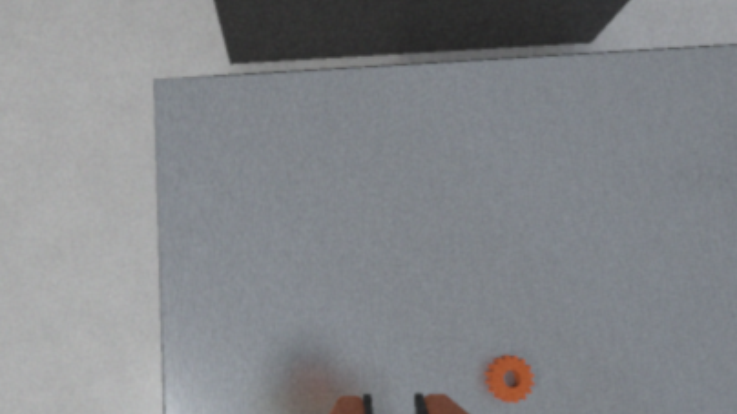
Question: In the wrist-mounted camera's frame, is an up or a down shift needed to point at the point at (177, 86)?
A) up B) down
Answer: A) up

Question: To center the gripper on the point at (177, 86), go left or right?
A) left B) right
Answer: A) left

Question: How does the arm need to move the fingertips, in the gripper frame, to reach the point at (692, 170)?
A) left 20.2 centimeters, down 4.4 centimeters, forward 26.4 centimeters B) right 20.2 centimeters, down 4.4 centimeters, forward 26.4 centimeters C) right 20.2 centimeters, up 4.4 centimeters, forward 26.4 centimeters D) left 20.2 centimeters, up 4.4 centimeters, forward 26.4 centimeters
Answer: C) right 20.2 centimeters, up 4.4 centimeters, forward 26.4 centimeters

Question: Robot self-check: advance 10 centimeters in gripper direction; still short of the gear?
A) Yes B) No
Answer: A) Yes

